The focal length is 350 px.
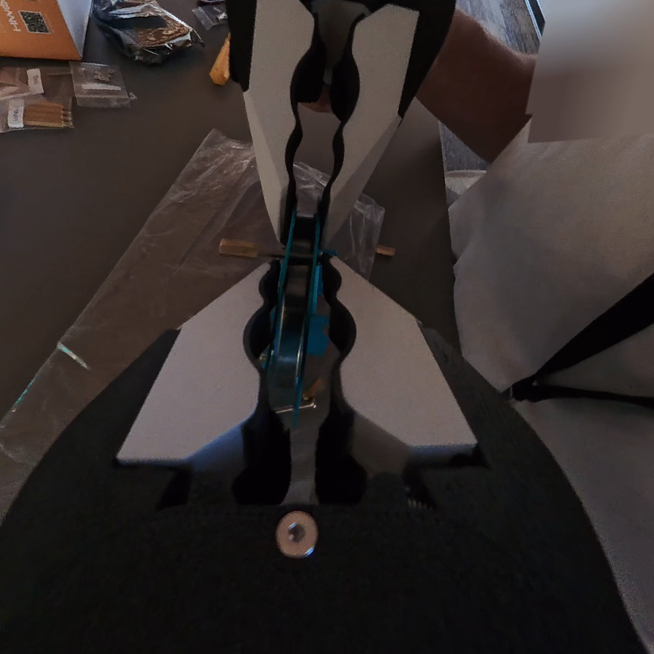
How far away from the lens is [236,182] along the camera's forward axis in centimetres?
27.7

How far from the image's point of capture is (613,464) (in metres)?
0.17

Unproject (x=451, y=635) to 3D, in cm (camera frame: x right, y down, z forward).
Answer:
(1.4, 3.6, 4.6)

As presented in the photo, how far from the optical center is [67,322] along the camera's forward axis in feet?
0.69

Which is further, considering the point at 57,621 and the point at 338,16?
the point at 338,16

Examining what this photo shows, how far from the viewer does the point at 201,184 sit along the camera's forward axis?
10.55 inches

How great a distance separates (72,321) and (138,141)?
0.16 m

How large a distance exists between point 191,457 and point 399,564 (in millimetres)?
38

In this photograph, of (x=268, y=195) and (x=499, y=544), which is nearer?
(x=499, y=544)

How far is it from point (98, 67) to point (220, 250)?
0.742 feet

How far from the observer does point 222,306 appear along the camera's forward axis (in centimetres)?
10.1

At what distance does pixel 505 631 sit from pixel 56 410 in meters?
0.23

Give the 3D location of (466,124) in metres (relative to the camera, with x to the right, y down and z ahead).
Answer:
(0.121, -0.179, 0.297)

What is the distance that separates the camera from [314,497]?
0.702 ft

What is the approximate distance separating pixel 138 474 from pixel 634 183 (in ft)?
0.72

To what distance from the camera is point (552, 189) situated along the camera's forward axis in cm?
20.6

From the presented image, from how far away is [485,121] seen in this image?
0.29 meters

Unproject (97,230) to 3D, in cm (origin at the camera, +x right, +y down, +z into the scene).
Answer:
(-16.8, -7.1, 23.5)

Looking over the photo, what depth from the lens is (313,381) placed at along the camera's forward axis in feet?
0.78

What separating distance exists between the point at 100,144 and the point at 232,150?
10.7 cm
